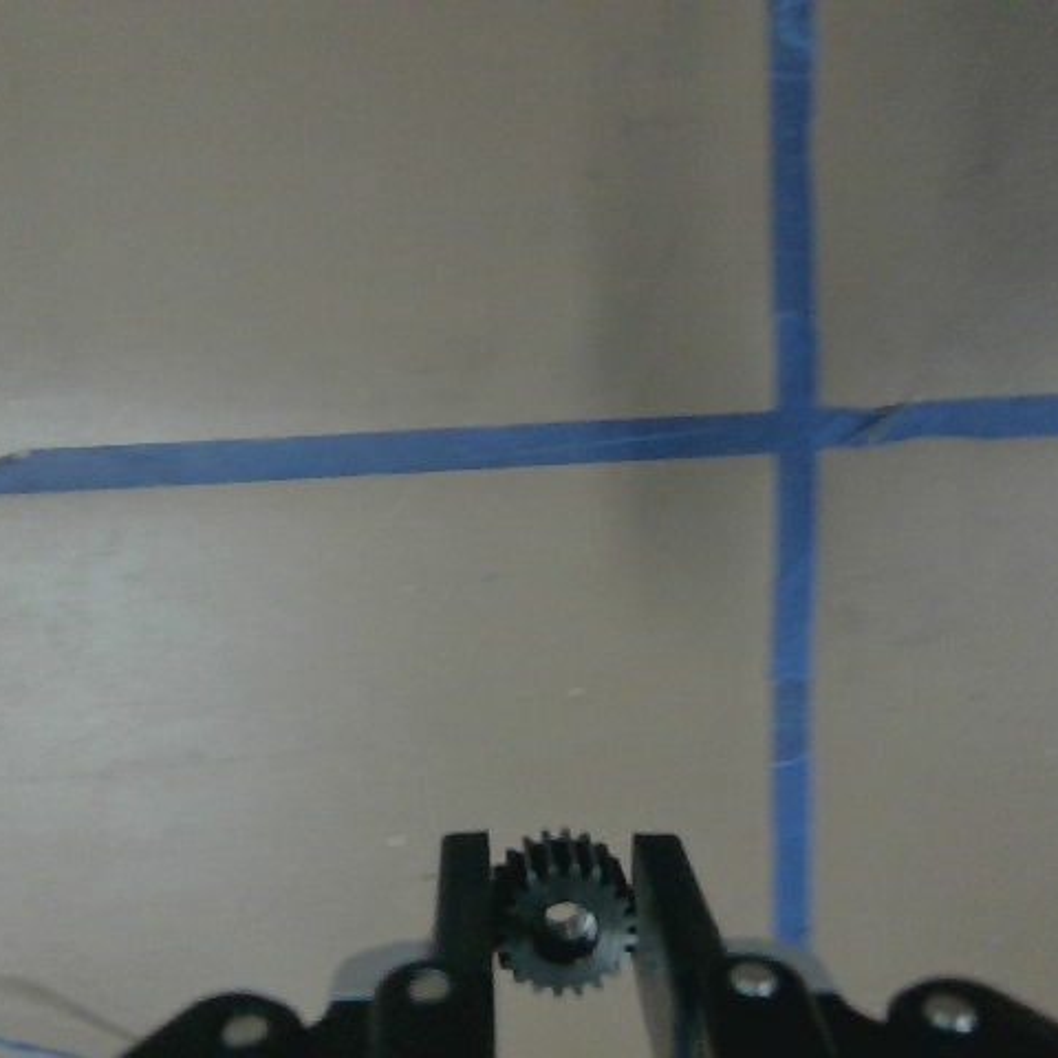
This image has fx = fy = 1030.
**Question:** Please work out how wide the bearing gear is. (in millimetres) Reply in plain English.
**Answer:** Somewhere near 18 mm.

